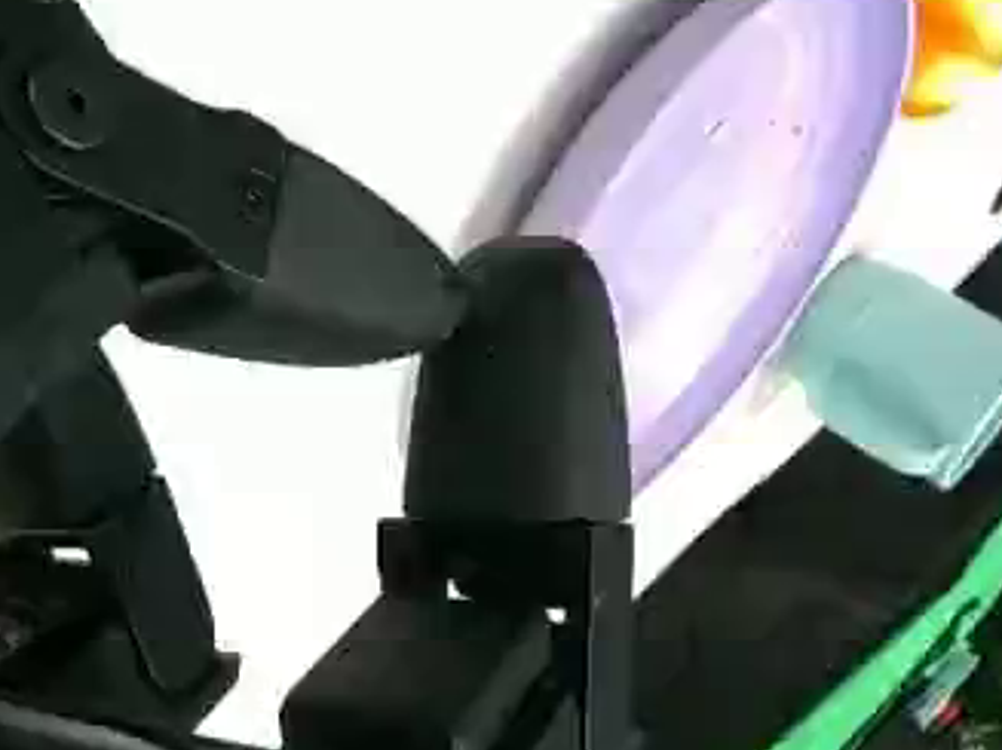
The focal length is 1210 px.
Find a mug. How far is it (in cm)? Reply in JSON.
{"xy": [917, 365], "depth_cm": 52.1}
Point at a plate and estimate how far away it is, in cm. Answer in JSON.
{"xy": [736, 176], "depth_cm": 38.7}
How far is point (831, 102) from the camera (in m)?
0.387
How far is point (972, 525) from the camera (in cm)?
103.8
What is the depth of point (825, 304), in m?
0.541
